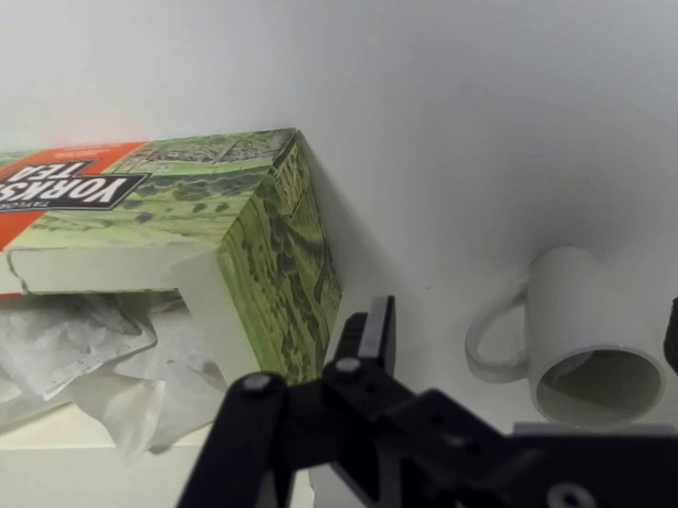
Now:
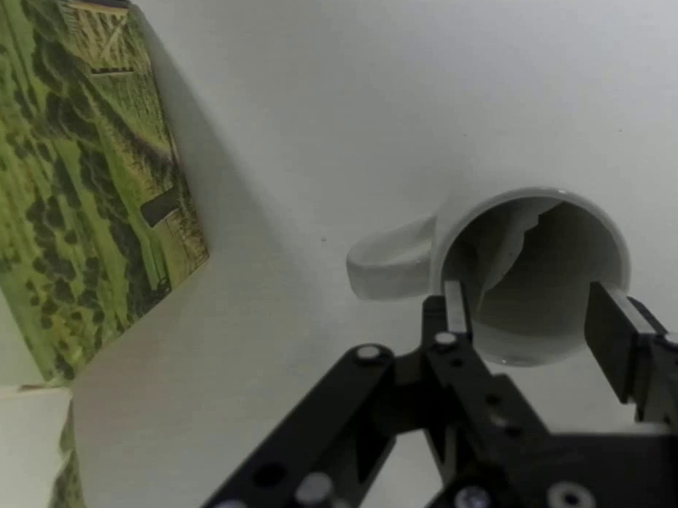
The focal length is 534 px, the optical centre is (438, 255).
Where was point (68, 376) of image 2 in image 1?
hidden
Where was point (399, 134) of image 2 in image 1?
[494, 224]
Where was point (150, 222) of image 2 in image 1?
[318, 301]
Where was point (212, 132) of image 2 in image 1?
[350, 217]
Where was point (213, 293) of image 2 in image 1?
[341, 318]
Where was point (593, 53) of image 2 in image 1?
[656, 177]
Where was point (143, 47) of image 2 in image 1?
[305, 165]
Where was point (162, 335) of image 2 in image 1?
hidden
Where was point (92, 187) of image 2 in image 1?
[298, 304]
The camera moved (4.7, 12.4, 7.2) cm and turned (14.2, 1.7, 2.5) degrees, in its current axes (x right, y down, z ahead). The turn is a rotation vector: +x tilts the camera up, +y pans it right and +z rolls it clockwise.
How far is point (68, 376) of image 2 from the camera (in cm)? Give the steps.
Same point in image 1: hidden, so can't triangulate
Depth by eye ≈ 17.8 cm
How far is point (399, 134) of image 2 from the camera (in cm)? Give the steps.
Same point in image 1: (494, 224)
Lens distortion: small
With the camera's turn undone = (494, 224) rotated by (-14.2, -1.7, -2.5) degrees = (480, 355)
Parallax in y = 355 - 134 = 221 px
Pixels from centre = 355 - 255 = 100 px
Depth = (focal length * move down - pixels from centre * move ahead) / parallax = (534 * 12.4 - 100 * 7.2) / 221 = (6621.6 - 720) / 221 = 5901.6 / 221 = 26.7 cm
